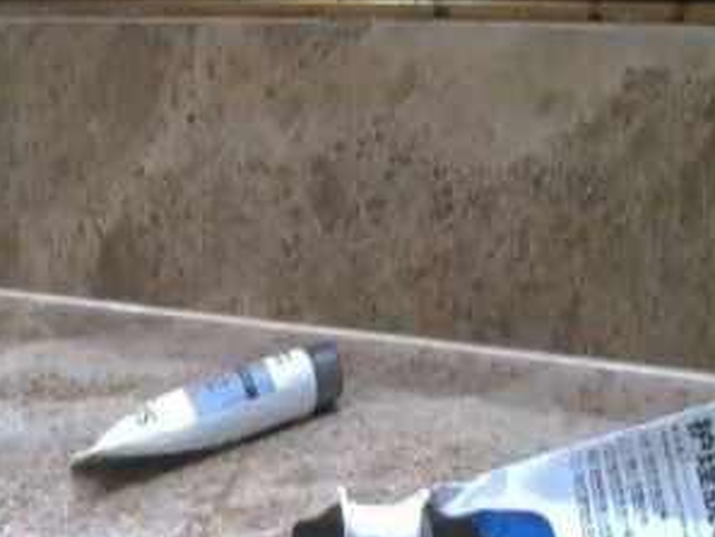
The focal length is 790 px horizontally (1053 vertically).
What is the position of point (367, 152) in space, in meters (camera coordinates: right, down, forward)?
(0.004, -0.043, 0.395)

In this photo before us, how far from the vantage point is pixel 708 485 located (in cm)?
23.5

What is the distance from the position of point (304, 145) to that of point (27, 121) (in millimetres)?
166

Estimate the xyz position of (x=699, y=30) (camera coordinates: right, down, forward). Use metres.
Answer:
(0.149, -0.078, 0.347)

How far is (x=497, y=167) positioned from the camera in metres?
0.380

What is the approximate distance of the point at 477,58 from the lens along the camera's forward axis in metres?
0.373

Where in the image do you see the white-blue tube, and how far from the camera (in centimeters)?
(680,511), 23.6 centimeters

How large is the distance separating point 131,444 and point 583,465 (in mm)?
167

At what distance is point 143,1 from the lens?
0.414 metres

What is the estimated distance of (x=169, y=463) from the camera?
31.1 centimetres

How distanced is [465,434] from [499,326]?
0.243 ft

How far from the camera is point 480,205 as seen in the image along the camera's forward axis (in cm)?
38.6

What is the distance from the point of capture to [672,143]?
0.358m

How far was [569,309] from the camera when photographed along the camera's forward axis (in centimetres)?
38.4

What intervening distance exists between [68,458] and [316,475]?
0.101 meters
